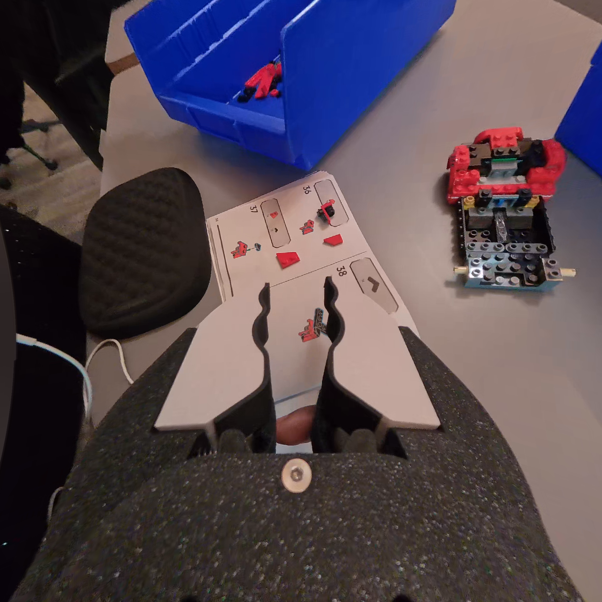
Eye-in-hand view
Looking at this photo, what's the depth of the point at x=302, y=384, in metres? 0.174 metres
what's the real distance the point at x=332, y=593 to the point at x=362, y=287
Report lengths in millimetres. 165 millimetres
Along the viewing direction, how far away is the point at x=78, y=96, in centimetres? 64.8 centimetres
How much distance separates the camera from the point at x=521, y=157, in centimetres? 18.2 centimetres
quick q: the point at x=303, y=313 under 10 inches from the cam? Yep
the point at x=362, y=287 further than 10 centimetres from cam Yep
